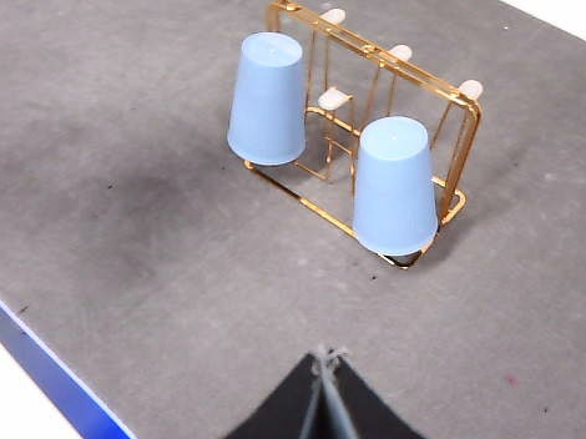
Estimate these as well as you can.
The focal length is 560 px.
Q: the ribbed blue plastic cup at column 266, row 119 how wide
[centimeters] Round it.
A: Around 7 centimeters across.
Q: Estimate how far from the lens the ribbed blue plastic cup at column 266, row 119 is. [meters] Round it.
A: 0.52 meters from the camera.
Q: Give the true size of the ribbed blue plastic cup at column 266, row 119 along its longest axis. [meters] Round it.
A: My estimate is 0.12 meters.
